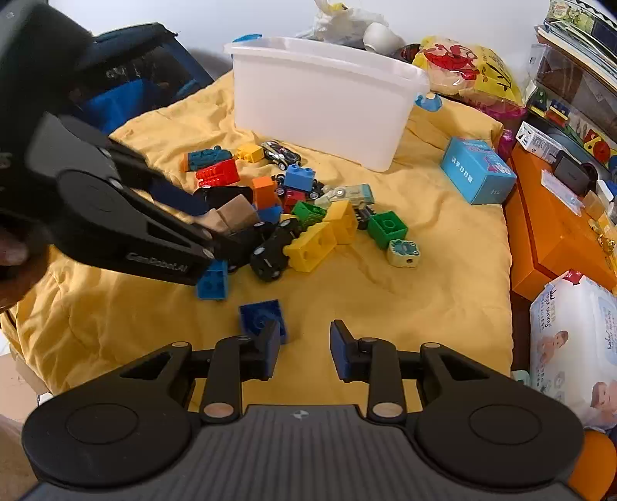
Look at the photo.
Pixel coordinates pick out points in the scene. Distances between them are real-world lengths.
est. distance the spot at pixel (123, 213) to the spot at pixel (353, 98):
299 millimeters
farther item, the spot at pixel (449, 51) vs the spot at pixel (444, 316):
the spot at pixel (449, 51)
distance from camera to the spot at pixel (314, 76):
300 millimeters
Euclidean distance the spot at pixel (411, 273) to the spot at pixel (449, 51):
494 millimeters
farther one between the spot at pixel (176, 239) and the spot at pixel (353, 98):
the spot at pixel (353, 98)
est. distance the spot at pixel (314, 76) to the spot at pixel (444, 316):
304 millimeters
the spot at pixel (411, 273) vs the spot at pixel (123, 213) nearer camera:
the spot at pixel (123, 213)
